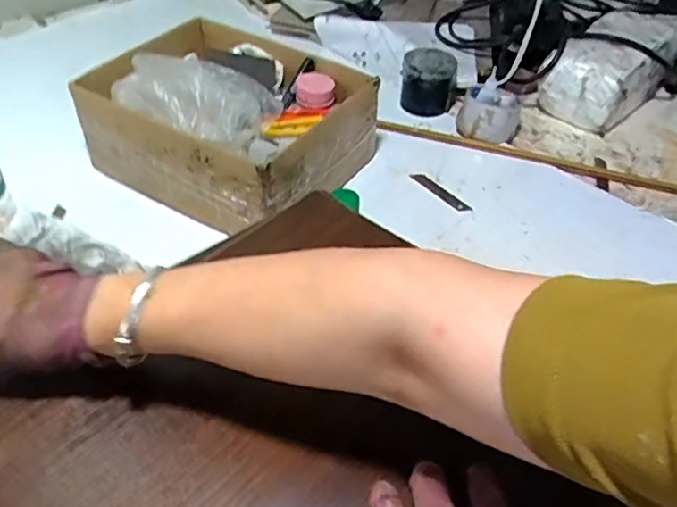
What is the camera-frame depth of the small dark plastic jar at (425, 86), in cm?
95.9
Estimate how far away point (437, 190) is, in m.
0.812
